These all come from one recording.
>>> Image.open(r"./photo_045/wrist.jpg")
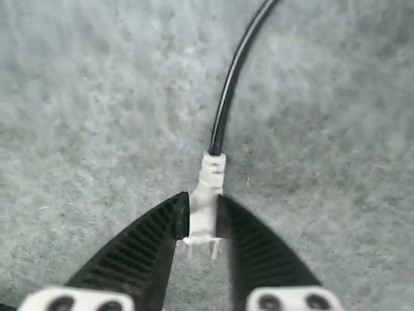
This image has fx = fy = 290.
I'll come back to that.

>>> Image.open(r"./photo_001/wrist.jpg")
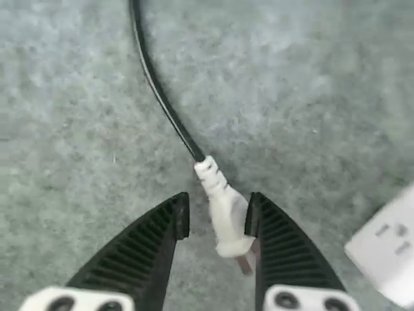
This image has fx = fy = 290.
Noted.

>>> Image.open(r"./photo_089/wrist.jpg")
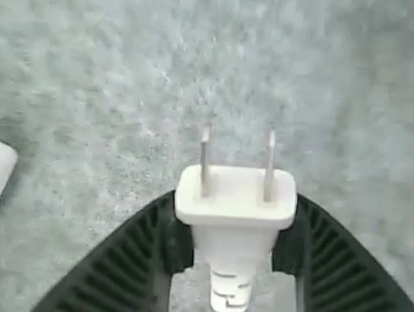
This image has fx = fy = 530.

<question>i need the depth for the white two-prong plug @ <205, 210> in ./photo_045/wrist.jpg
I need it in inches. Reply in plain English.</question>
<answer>The estimated depth of the white two-prong plug @ <205, 210> in ./photo_045/wrist.jpg from the camera is 4.8 in.</answer>
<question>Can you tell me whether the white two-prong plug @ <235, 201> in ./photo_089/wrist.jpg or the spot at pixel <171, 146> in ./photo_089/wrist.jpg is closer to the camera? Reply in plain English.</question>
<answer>In the depth comparison of the white two-prong plug @ <235, 201> in ./photo_089/wrist.jpg and the spot at pixel <171, 146> in ./photo_089/wrist.jpg, the closer one is the white two-prong plug @ <235, 201> in ./photo_089/wrist.jpg.</answer>
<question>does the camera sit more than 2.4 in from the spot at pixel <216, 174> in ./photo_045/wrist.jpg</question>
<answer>Yep</answer>
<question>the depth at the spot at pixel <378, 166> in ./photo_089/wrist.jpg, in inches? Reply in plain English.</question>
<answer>The camera is separated from the spot at pixel <378, 166> in ./photo_089/wrist.jpg by 8.7 in.</answer>
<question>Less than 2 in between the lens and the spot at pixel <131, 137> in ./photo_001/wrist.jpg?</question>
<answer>Nope</answer>
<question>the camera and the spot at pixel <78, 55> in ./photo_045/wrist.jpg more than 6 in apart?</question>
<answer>Nope</answer>
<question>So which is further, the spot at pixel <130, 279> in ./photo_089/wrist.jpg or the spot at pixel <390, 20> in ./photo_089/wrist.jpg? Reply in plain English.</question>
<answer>Of the spot at pixel <130, 279> in ./photo_089/wrist.jpg and the spot at pixel <390, 20> in ./photo_089/wrist.jpg, the more distant from the viewpoint is the spot at pixel <390, 20> in ./photo_089/wrist.jpg.</answer>
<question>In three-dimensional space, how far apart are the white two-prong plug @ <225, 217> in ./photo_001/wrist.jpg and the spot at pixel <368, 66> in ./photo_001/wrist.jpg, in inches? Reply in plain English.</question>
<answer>Taking depth into account, the white two-prong plug @ <225, 217> in ./photo_001/wrist.jpg and the spot at pixel <368, 66> in ./photo_001/wrist.jpg are 3.3 in apart.</answer>
